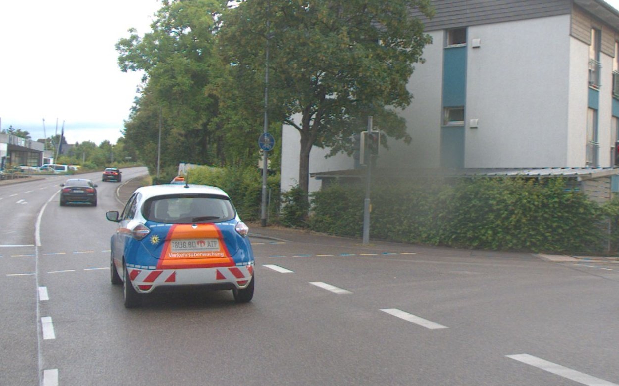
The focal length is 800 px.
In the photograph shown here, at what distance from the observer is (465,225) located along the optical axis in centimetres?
2302

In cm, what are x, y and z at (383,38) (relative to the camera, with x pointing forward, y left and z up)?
(2946, -273, 544)

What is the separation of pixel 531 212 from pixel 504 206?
765 millimetres

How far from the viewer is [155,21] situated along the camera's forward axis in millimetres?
60352

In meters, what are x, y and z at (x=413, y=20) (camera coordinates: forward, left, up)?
(31.50, -4.10, 6.51)

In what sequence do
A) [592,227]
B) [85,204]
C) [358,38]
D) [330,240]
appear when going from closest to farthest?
[592,227] < [330,240] < [358,38] < [85,204]

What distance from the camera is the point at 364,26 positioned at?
26.7 m

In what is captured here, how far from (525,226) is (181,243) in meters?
14.9

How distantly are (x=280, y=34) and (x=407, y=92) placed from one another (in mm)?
5539

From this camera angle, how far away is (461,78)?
98.9ft

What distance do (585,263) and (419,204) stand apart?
549 centimetres

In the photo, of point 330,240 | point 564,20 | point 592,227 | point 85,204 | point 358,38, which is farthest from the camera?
point 85,204

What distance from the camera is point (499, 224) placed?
888 inches

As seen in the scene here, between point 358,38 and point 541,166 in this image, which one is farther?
point 358,38

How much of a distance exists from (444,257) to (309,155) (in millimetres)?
15739

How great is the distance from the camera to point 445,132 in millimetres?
30481

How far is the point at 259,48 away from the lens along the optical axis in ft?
97.6

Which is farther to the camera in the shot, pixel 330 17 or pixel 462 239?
pixel 330 17

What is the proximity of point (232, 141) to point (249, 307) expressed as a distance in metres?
45.2

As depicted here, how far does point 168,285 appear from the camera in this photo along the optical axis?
9694 mm

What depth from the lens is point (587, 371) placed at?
6.84m

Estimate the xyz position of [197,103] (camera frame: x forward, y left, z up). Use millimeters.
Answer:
(55092, 7614, 5841)
